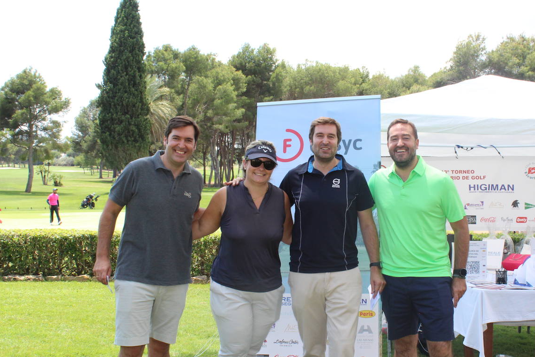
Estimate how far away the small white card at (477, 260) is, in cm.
409.8
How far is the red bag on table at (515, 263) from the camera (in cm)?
424.6
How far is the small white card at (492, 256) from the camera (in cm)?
433.6
